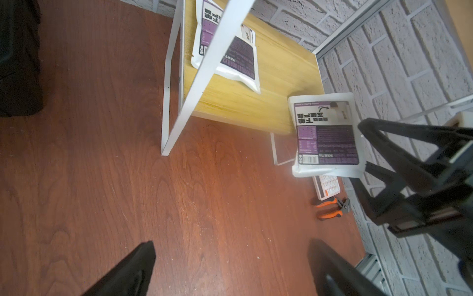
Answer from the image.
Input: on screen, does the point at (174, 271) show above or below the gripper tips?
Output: below
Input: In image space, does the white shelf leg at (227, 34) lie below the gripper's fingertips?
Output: no
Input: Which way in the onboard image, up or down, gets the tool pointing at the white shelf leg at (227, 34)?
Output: up
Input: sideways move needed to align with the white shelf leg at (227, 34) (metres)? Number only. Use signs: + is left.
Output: 0.003
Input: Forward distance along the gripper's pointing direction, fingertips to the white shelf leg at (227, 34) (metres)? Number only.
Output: 0.051
